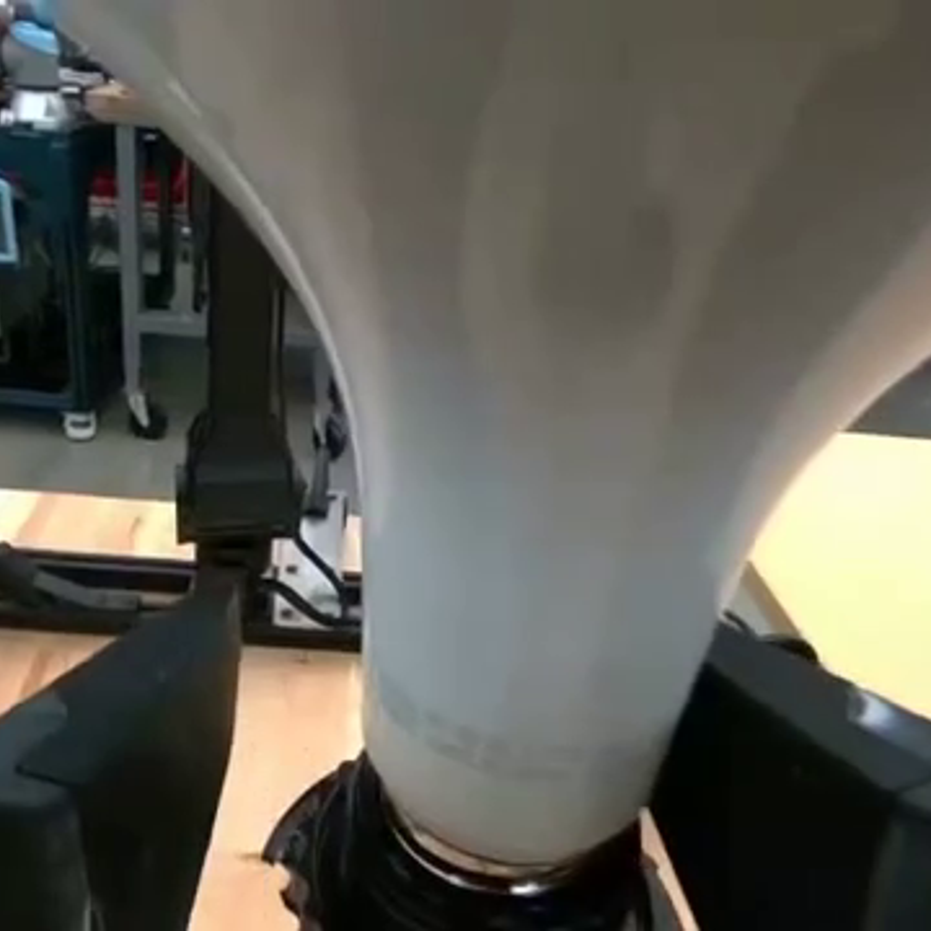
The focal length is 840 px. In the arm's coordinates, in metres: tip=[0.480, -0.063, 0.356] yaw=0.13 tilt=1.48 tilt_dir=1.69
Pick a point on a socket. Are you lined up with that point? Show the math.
Socket: at (484, 877)
Where the gripper would land if lowered straight down: below the image
Offset right in the image ≈ 0.005 m
Offset up in the image ≈ -0.029 m (measured in the arm's xy plane; from this camera angle, the point appears above the landing spot)
Image right, in the arm's axes = (cos(yaw), sin(yaw)) = (cos(0.13), sin(0.13)) = (0.992, 0.130)
Image up, in the arm's axes = (-sin(yaw), cos(yaw)) = (-0.130, 0.992)
Move = offset right × image right + offset up × image up = 0.005 × (0.992, 0.130) + (-0.029) × (-0.130, 0.992) = (0.009, -0.028) m
New position = tip + move = (0.480, -0.063) + (0.009, -0.028) = (0.489, -0.091) m
Distance to move = √(0.009² + (-0.028)²) = 0.029 m
Lined up (within 0.02 m)? 0.029 ≥ 0.02, so no
